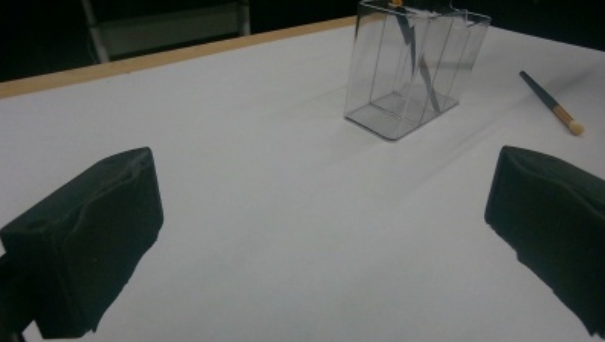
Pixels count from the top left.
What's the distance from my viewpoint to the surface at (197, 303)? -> about 0.166 metres
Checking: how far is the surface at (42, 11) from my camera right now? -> about 1.327 metres
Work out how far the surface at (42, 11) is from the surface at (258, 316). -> about 1.714 metres
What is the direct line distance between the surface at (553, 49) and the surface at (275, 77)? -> about 0.459 metres
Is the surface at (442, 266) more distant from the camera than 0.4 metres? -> no
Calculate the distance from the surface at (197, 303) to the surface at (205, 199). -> about 0.077 metres
